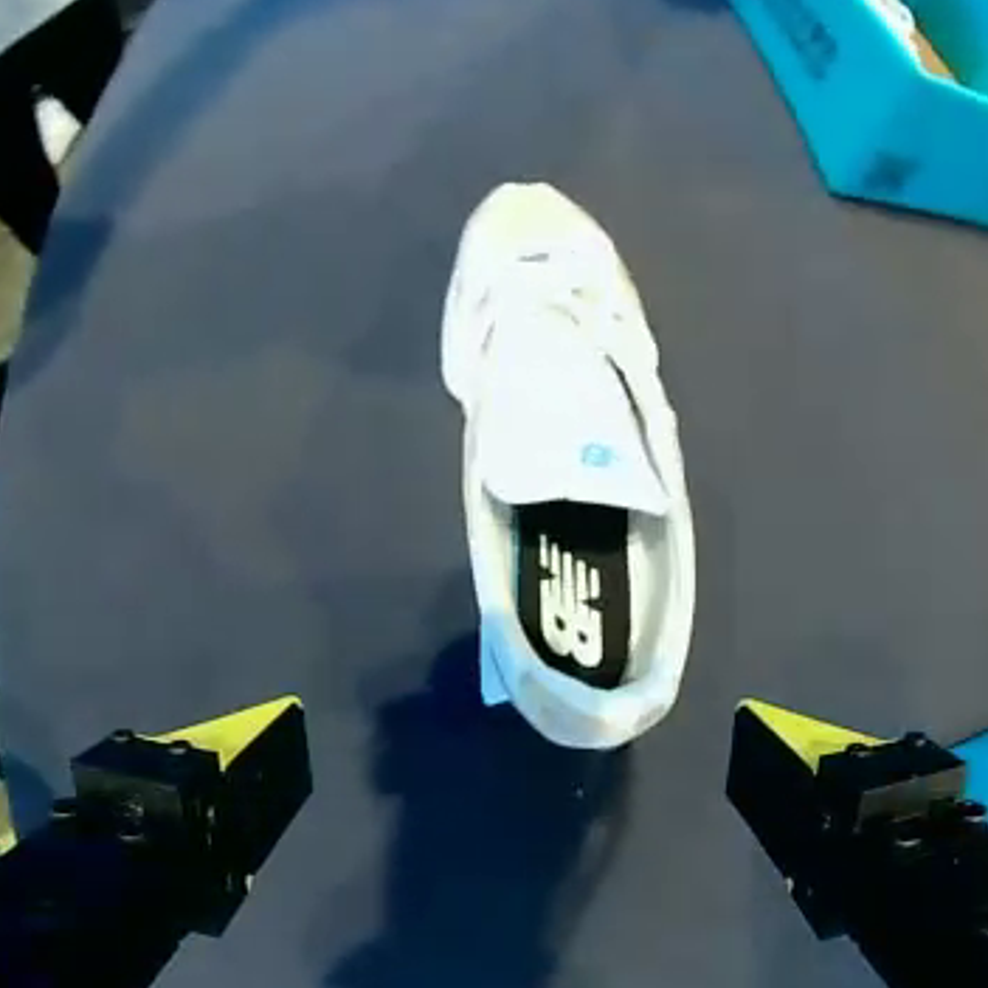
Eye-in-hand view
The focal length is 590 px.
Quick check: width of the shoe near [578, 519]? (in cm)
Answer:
8.5 cm
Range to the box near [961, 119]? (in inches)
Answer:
10.3 in
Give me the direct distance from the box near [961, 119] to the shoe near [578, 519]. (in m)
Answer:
0.386 m
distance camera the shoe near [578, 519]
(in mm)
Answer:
279 mm
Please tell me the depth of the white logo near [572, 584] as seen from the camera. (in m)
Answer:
0.273 m
